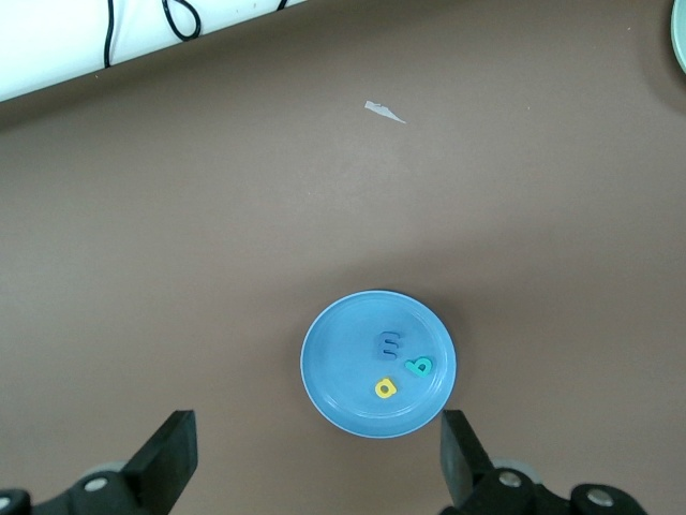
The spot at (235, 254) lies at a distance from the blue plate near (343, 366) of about 8.1 inches.
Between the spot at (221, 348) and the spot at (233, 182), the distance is 8.8 inches.
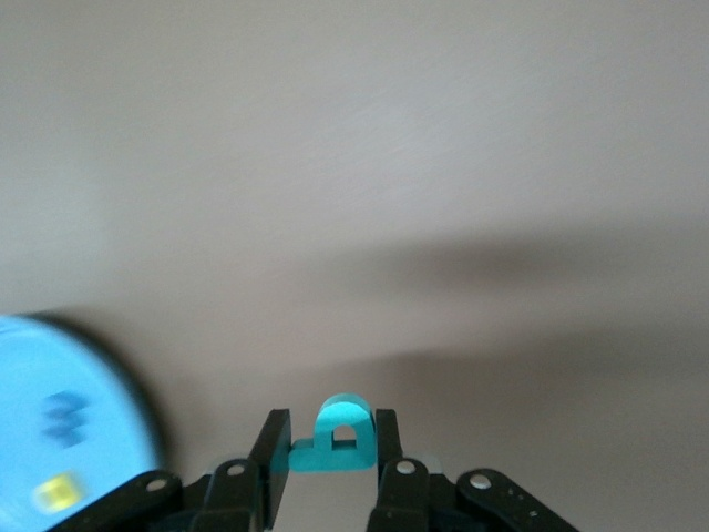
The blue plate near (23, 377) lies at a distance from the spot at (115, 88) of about 8.4 inches.
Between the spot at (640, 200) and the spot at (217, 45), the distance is 9.3 inches.
